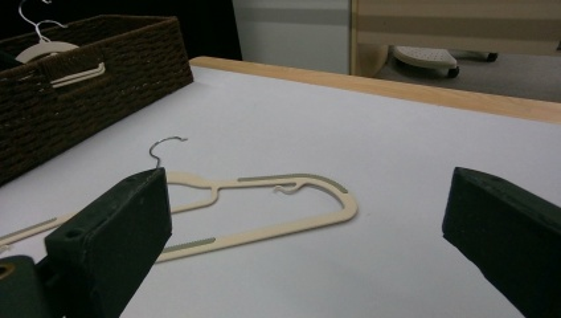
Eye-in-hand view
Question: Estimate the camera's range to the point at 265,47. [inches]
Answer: I'd estimate 65.4in.

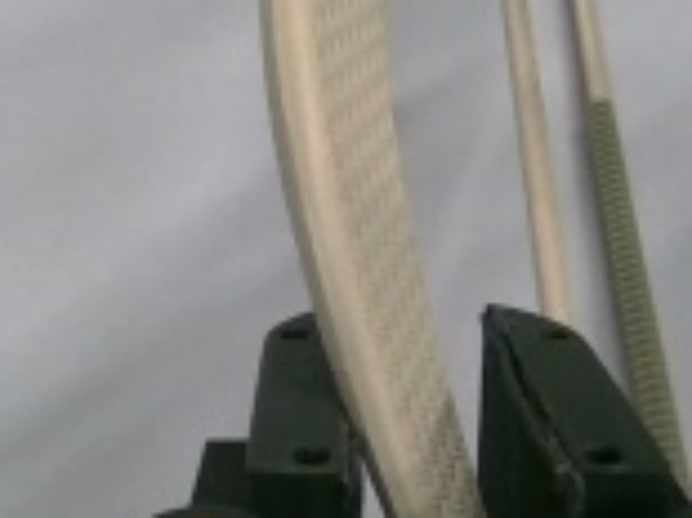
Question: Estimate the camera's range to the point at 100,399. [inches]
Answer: I'd estimate 5.8in.

